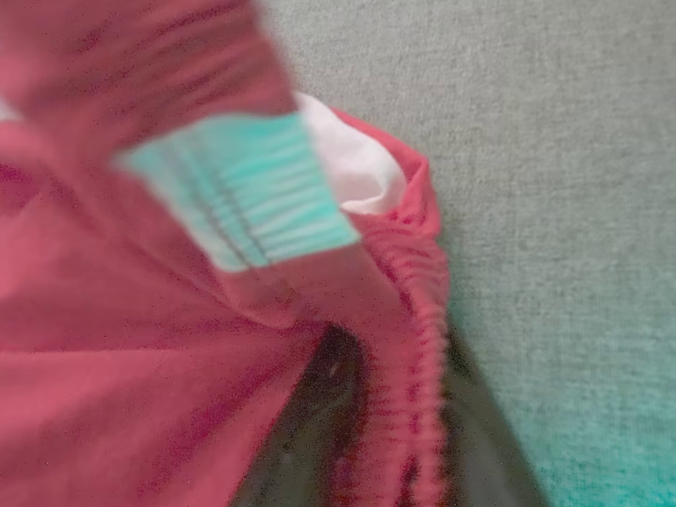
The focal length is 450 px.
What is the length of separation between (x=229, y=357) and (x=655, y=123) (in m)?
0.110

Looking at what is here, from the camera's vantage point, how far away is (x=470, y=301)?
0.308 feet

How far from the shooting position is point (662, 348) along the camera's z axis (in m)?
0.074

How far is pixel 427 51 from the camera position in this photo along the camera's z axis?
5.68 inches

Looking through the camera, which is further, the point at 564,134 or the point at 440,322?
the point at 564,134

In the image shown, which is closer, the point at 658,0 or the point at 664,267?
the point at 664,267

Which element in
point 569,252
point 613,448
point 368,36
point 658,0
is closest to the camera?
point 613,448

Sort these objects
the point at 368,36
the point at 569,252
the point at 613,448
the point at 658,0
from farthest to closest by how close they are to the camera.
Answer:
1. the point at 368,36
2. the point at 658,0
3. the point at 569,252
4. the point at 613,448

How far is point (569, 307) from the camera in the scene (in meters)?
0.085

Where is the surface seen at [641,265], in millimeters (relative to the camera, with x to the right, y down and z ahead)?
(60, 2, 83)

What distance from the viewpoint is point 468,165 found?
0.371ft

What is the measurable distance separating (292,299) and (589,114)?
0.085 meters

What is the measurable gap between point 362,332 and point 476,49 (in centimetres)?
9.8

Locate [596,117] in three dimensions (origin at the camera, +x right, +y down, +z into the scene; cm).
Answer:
(6.3, -3.3, 10.5)

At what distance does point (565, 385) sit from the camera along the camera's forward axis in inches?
3.08

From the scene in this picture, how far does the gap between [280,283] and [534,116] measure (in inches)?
3.11

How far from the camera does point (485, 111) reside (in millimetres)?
120

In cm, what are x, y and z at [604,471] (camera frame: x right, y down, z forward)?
(4.5, 3.7, 6.9)

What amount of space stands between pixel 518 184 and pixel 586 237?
21 mm

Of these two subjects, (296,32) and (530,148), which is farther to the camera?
(296,32)

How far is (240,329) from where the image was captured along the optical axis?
3.95 inches

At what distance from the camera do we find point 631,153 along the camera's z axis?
0.096 m

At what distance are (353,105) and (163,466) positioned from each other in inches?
4.34
